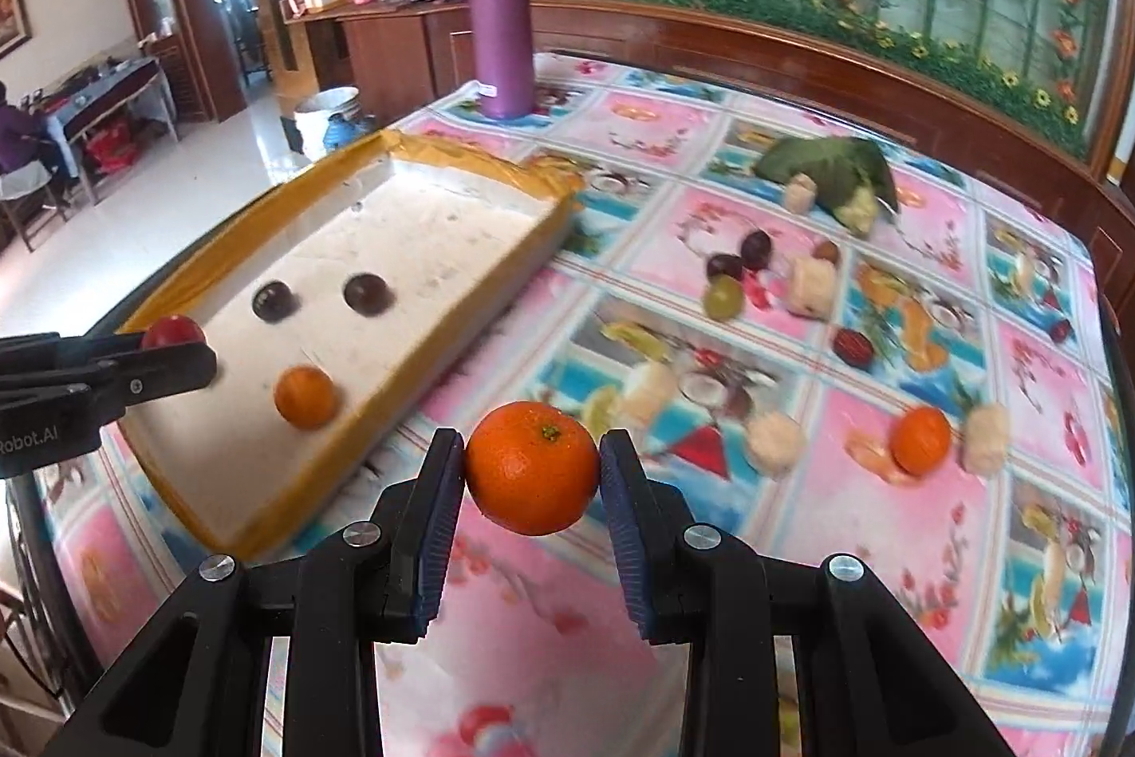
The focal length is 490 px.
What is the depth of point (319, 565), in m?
0.065
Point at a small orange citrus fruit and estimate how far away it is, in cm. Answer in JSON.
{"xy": [305, 396], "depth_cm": 22.0}
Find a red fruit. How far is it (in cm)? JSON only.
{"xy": [173, 330], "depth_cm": 16.1}
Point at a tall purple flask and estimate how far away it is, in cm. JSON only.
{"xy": [498, 18], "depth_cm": 42.0}
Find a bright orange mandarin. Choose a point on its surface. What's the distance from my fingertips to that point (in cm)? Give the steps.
Where the fingertips would meet: at (529, 450), depth ≈ 12.9 cm
Bright orange mandarin: at (532, 468), depth ≈ 10.4 cm
Ahead = object depth - fingertip depth = 10.4 - 12.9 = -2.5 cm
Right of the fingertips ≈ 0.0 cm
Down from the fingertips ≈ -0.3 cm
Total distance = √(ahead² + right² + down²) = √((-2.5)² + 0.0² + (-0.3)²) = 2.5 cm
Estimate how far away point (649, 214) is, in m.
0.350
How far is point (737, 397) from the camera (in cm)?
23.2
